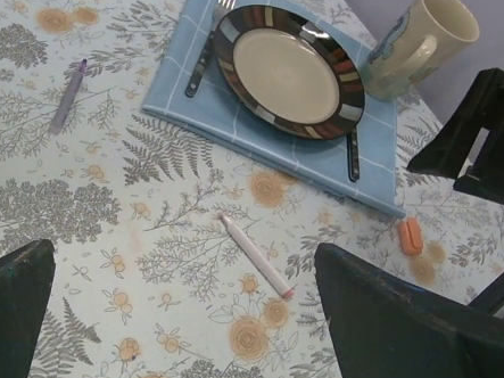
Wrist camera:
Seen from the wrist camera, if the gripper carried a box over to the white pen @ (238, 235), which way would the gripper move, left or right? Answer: Right.
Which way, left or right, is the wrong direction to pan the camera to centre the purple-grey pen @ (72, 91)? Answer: Right.
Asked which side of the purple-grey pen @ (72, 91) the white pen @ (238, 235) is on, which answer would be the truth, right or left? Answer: Right.
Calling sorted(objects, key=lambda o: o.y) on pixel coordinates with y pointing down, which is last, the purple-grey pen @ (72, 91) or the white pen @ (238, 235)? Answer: The white pen.
